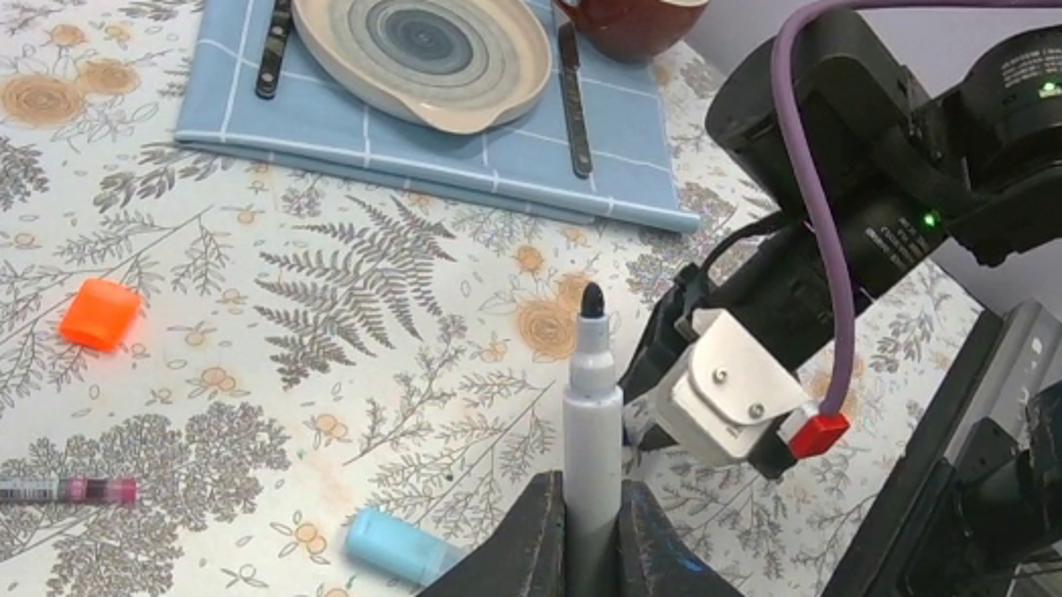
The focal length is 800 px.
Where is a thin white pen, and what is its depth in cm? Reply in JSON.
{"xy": [595, 401], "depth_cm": 11.5}
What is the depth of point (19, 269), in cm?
38.8
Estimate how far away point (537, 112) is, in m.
0.601
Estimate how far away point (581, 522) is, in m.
0.124
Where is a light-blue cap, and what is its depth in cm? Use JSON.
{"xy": [386, 543], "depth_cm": 37.5}
